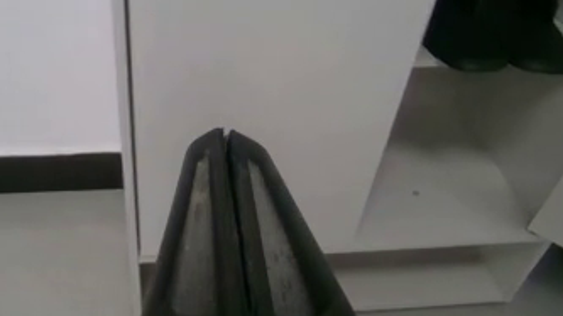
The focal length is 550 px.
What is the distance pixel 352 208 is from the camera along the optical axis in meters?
0.52

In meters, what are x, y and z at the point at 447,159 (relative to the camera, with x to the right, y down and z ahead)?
(0.188, 0.002, 0.680)

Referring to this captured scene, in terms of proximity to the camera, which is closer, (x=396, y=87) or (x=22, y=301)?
(x=396, y=87)

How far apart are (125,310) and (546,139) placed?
475mm

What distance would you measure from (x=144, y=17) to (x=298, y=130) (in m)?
0.16

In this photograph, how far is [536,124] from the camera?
613mm

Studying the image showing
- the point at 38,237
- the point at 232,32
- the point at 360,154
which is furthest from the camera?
the point at 38,237

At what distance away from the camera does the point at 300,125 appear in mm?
440

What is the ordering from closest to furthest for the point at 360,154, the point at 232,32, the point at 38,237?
the point at 232,32
the point at 360,154
the point at 38,237

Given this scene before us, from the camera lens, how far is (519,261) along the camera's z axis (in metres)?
0.66

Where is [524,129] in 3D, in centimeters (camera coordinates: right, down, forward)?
(25.3, -3.0, 63.4)

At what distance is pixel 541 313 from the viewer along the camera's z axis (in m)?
0.70

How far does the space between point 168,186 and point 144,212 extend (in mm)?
36

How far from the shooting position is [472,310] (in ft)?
2.27

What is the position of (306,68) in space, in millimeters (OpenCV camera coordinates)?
(16, -65, 407)

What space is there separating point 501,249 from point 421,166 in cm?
13.6

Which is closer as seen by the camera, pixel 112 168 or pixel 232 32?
pixel 232 32

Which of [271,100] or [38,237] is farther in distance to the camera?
[38,237]

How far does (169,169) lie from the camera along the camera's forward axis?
43.6cm

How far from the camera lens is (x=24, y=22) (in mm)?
548

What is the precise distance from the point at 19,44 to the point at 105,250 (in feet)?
0.86

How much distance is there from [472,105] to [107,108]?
1.473 ft

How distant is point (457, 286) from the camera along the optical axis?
27.51 inches
